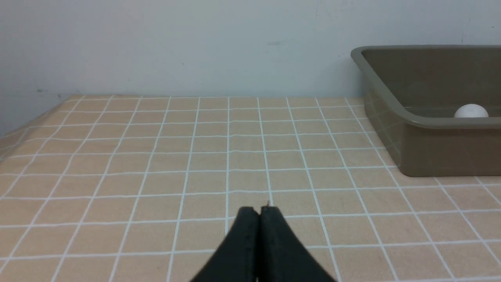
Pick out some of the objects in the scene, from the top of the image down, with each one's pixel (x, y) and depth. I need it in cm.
1. brown bin: [413, 94]; 53.4 cm
2. white round object: [470, 110]; 45.6 cm

